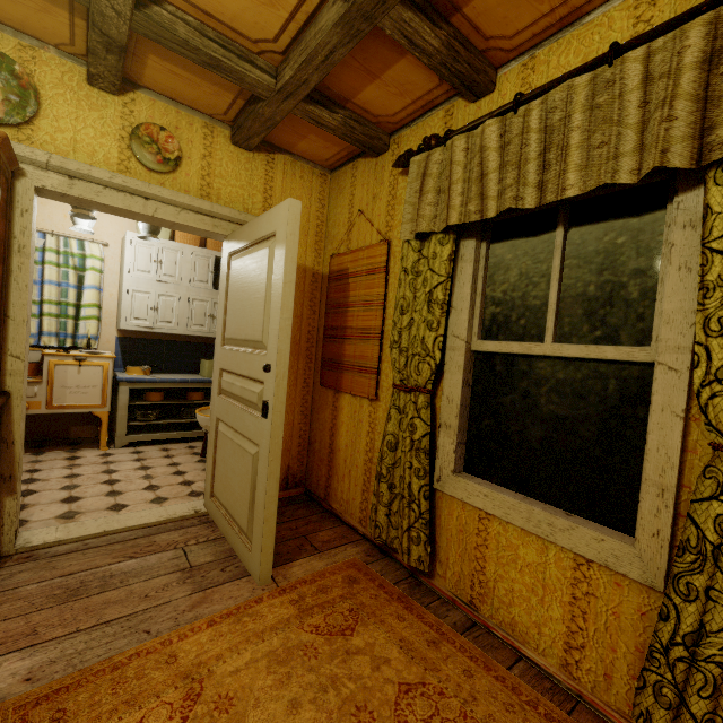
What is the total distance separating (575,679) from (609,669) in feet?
0.56

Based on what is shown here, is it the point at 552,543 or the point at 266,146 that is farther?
the point at 266,146

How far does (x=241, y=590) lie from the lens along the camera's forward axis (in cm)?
197

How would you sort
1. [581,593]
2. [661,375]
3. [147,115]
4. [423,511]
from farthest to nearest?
[147,115], [423,511], [581,593], [661,375]

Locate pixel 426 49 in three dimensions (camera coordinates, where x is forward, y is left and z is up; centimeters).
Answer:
(172, -31, 149)

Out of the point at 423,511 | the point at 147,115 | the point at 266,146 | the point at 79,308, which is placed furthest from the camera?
the point at 79,308

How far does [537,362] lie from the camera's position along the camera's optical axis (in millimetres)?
1791

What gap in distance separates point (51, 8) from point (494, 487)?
330cm

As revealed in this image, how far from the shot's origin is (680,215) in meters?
1.31

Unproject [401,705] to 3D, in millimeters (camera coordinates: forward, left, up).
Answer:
(1389, -154, -1321)

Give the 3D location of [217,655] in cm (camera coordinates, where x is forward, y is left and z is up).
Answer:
(154, 61, -125)

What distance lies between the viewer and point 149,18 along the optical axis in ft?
5.55

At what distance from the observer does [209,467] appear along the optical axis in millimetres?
2768

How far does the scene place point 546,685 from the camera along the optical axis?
1551 millimetres

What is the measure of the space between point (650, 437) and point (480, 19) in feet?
6.43

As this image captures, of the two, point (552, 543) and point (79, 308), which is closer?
point (552, 543)

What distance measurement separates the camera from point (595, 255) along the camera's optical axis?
161cm

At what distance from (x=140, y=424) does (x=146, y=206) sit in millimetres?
2827

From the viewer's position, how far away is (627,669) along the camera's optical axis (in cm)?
137

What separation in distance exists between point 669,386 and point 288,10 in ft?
7.58

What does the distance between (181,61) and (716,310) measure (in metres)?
2.83

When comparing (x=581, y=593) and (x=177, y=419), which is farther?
(x=177, y=419)

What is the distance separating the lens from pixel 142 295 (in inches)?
167
